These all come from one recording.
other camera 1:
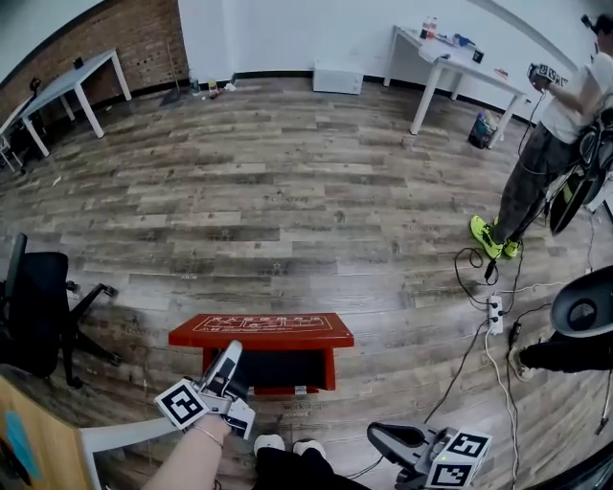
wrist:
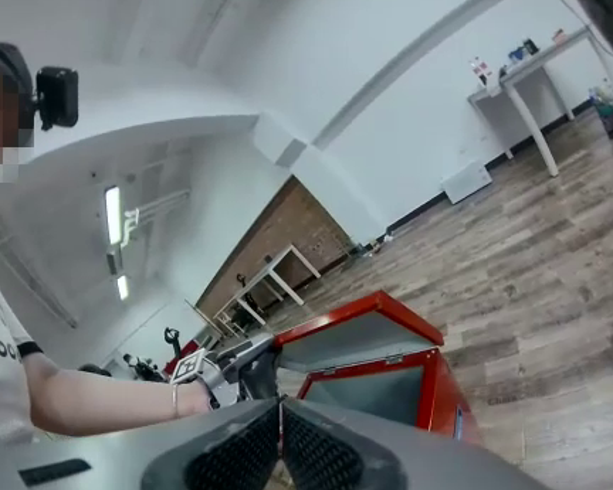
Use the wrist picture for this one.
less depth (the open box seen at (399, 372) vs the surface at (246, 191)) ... the open box seen at (399, 372)
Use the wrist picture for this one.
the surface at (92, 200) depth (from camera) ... 2.38 m
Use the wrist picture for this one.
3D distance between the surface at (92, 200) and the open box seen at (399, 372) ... 4.03 m
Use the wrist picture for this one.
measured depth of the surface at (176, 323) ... 5.10 m
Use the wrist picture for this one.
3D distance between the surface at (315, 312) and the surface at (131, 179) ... 2.98 m
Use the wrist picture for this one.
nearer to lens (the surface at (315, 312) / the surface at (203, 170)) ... the surface at (315, 312)
